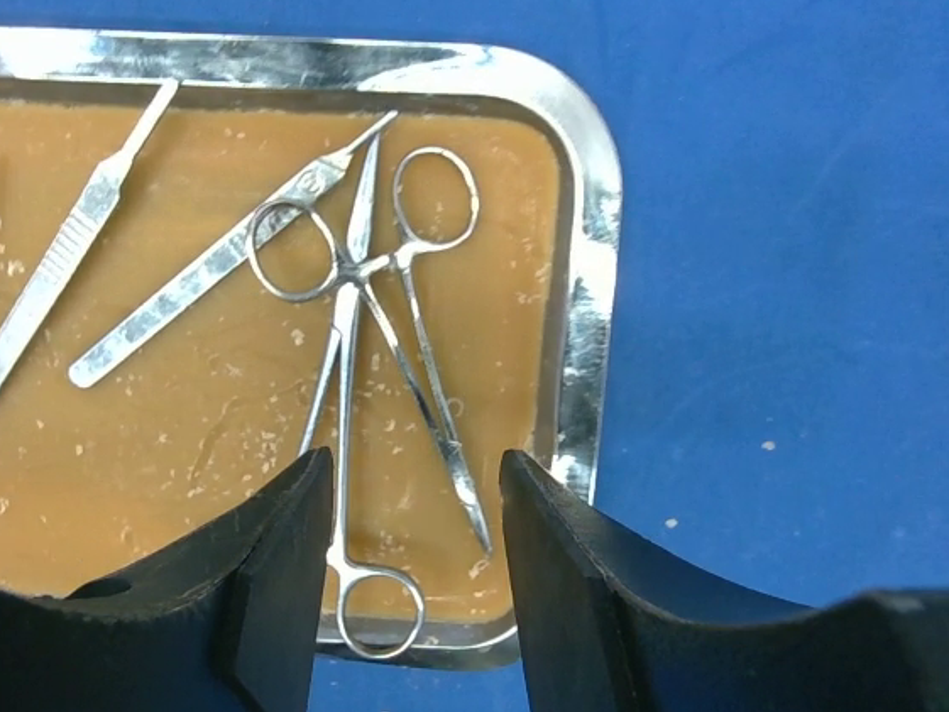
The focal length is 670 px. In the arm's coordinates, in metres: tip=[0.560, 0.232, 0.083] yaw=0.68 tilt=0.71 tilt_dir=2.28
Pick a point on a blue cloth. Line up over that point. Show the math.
Blue cloth: pixel (773, 102)
Going straight down, the gripper lands at: (421, 414)
Gap right in the picture ≈ 0.097 m
Gap up in the picture ≈ 0.090 m
Picture right, in the arm's axes = (cos(yaw), sin(yaw)) = (cos(0.68), sin(0.68)) = (0.778, 0.629)
Picture up, in the arm's axes = (-sin(yaw), cos(yaw)) = (-0.629, 0.778)
Move = gap right · picture right + gap up · picture up = 0.097 · (0.778, 0.629) + 0.090 · (-0.629, 0.778) = (0.019, 0.131) m
New position = tip + move = (0.560, 0.232) + (0.019, 0.131) = (0.579, 0.363) m
Length of the move = √(0.019² + 0.131²) = 0.132 m
Lined up to begin with (within 0.02 m)? 0.132 ≥ 0.02, so no
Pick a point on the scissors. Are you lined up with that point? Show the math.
Scissors: pixel (349, 268)
Going straight down, the gripper lands at: (421, 414)
Gap right in the picture ≈ -0.021 m
Gap up in the picture ≈ 0.044 m
Picture right, in the arm's axes = (cos(yaw), sin(yaw)) = (cos(0.68), sin(0.68)) = (0.778, 0.629)
Picture up, in the arm's axes = (-sin(yaw), cos(yaw)) = (-0.629, 0.778)
Move = gap right · picture right + gap up · picture up = -0.021 · (0.778, 0.629) + 0.044 · (-0.629, 0.778) = (-0.044, 0.021) m
New position = tip + move = (0.560, 0.232) + (-0.044, 0.021) = (0.516, 0.253) m
Length of the move = √((-0.044)² + 0.021²) = 0.049 m
Lined up (within 0.02 m)? 0.049 ≥ 0.02, so no
